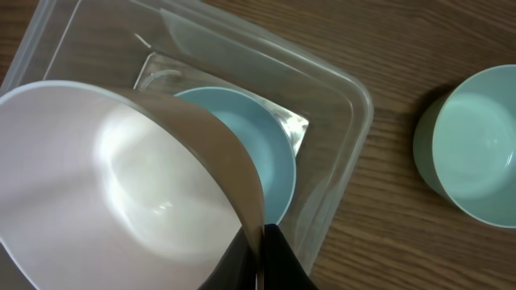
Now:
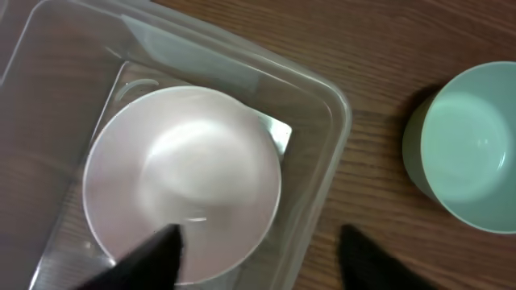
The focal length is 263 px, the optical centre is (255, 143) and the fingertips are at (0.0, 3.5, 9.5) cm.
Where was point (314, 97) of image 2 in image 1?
[337, 92]
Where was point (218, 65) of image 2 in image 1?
[246, 59]
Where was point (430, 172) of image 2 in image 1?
[439, 169]
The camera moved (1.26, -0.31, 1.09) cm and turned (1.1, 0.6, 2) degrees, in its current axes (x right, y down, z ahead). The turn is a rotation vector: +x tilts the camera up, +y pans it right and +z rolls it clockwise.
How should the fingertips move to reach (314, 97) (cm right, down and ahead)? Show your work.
In image 1: (337, 92)
Lens distortion: small
With the camera's turn undone = (337, 92) rotated by (-1.1, -0.6, -2) degrees = (332, 95)
Disparity in x = 332 - 314 = 18 px
Pixels from centre = 332 - 255 = 77 px
Depth = (focal length * move right - pixels from centre * move ahead) / disparity = (263 * 1.26 - 77 * 1.09) / 18 = (331.38 - 83.93) / 18 = 247.45 / 18 = 13.7 cm
Right of the camera = (x - centre x) * depth / focal length = (314 - 255) * 13.7 / 263 = 3.1 cm
Down from the camera = (y - centre y) * depth / focal length = (97 - 143) * 13.7 / 263 = -2.4 cm
From the fingertips = (right, down, depth) - fingertips = (3.1, -2.4, 13.7) - (0.0, 3.5, 9.5) = (3.1, -5.9, 4.2) cm
Between the fingers? no
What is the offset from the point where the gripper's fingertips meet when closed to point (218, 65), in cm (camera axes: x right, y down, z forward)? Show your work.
In image 1: (246, 59)
Lens distortion: small
With the camera's turn undone = (246, 59) rotated by (-1.1, -0.6, -2) degrees = (240, 65)
Disparity in x = 240 - 218 = 22 px
Pixels from centre = 240 - 255 = -15 px
Depth = (focal length * move right - pixels from centre * move ahead) / disparity = (263 * 1.26 - (-15) * 1.09) / 22 = (331.38 - (-16.35)) / 22 = 347.73 / 22 = 15.8 cm
Right of the camera = (x - centre x) * depth / focal length = (218 - 255) * 15.8 / 263 = -2.2 cm
Down from the camera = (y - centre y) * depth / focal length = (65 - 143) * 15.8 / 263 = -4.7 cm
From the fingertips = (right, down, depth) - fingertips = (-2.2, -4.7, 15.8) - (0.0, 3.5, 9.5) = (-2.2, -8.2, 6.3) cm
Between the fingers? no
